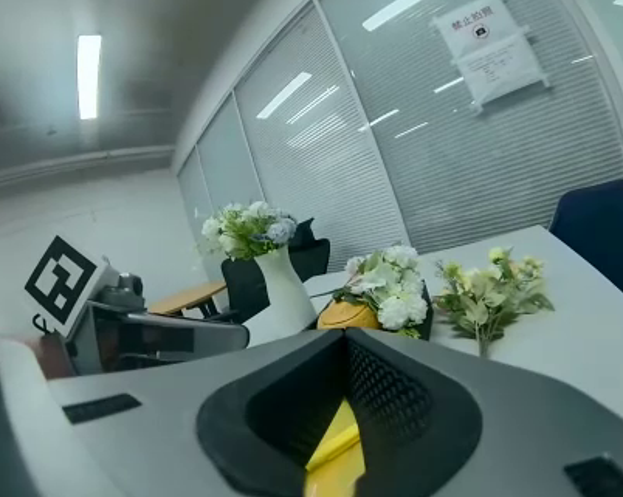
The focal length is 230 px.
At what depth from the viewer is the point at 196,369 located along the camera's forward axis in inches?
2.84

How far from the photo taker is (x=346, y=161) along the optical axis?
1291mm

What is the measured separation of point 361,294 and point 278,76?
1.75 meters

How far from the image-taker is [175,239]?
3.56 m

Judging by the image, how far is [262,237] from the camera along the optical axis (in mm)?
470

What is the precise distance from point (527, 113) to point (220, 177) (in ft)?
8.69

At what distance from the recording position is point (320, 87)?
1.24 metres

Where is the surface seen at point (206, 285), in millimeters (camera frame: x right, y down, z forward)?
(-1033, 380, 2286)

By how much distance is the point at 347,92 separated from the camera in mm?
1125

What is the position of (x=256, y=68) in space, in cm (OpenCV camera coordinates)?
(-50.3, -145.0, 159.1)

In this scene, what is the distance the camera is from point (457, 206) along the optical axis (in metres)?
0.95

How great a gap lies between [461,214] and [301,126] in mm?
1143

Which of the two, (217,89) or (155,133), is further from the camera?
(155,133)

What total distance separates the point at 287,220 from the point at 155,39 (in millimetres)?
2984

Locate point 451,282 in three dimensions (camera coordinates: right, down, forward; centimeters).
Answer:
(27.0, 7.4, 41.0)

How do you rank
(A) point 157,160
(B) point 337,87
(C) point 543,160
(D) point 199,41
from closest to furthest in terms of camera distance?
(C) point 543,160 → (B) point 337,87 → (D) point 199,41 → (A) point 157,160

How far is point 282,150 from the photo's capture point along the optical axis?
164.3cm

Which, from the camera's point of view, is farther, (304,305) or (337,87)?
(337,87)

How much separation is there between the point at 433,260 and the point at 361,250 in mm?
695

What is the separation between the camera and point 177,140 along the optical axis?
3.17 m

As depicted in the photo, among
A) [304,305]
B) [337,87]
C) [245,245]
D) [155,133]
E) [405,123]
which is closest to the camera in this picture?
[245,245]

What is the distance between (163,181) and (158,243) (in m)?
1.02

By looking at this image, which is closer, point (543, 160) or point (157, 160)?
point (543, 160)
